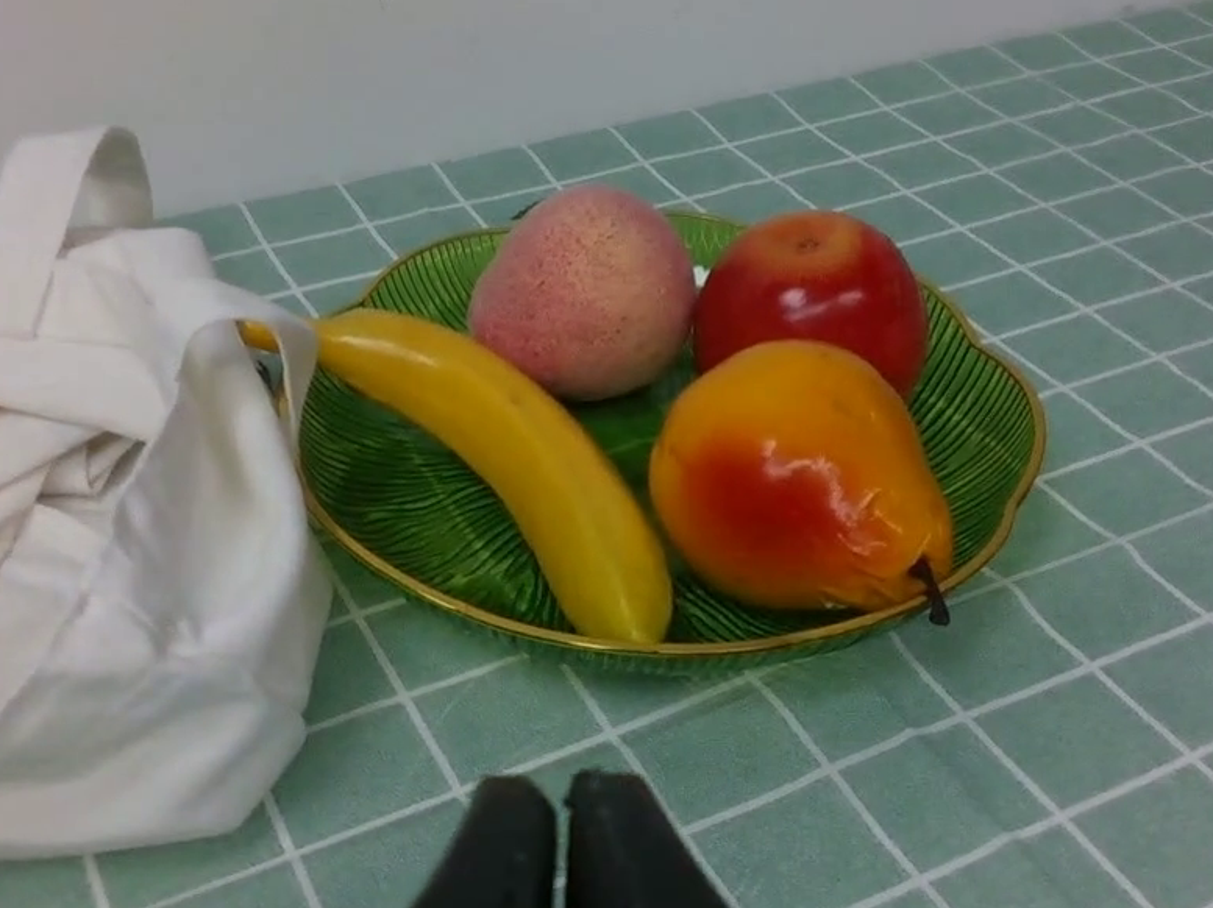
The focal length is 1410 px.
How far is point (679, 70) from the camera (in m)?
0.71
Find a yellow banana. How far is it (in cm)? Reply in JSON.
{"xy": [398, 358], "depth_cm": 47.2}
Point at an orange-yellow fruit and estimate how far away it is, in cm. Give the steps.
Location: (801, 509)
Endpoints: (650, 461), (940, 488)
Apparent size = √((940 - 650)² + (488 - 461)²) = 291 px
Actual size ≈ 8.3 cm
Depth = focal length × actual size / apparent size = 1410 × 8.3 / 291 = 40.2 cm
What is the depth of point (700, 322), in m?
0.49
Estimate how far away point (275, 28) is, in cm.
60.8
